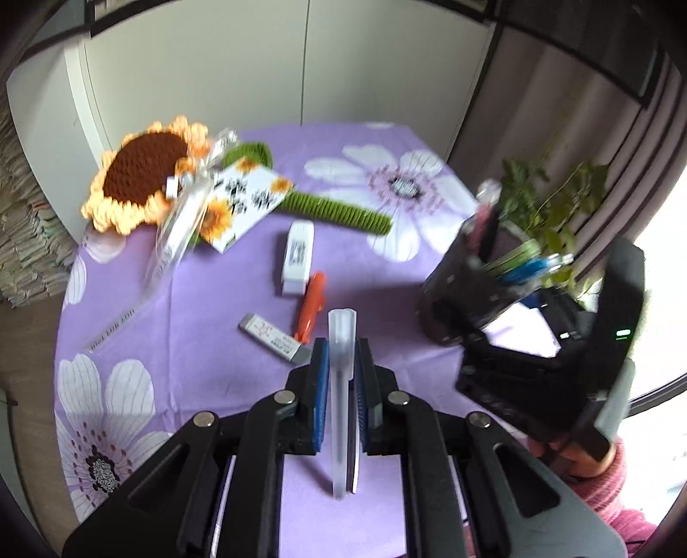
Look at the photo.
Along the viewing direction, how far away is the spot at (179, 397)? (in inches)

About 6.6 in.

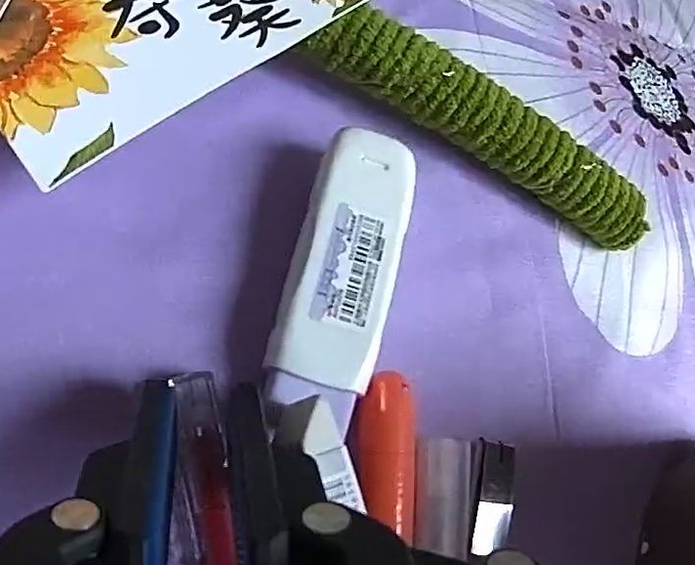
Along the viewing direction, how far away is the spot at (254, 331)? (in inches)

About 5.6 in.

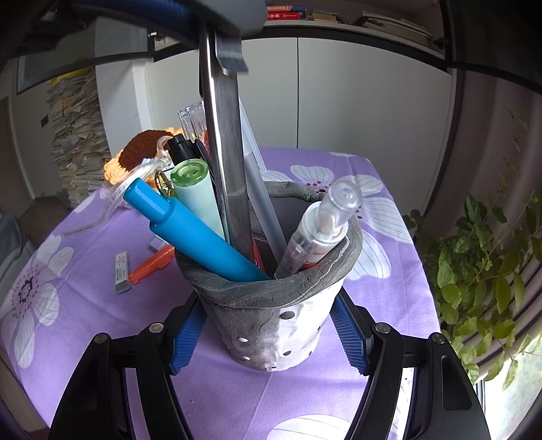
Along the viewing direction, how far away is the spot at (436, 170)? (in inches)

About 21.8 in.

